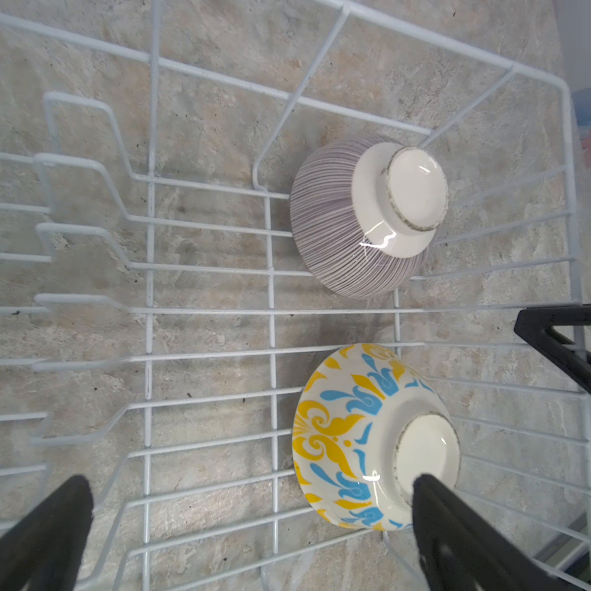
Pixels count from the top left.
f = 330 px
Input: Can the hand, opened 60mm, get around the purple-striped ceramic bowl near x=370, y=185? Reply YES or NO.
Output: NO
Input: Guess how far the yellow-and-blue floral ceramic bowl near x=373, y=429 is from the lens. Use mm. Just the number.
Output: 191
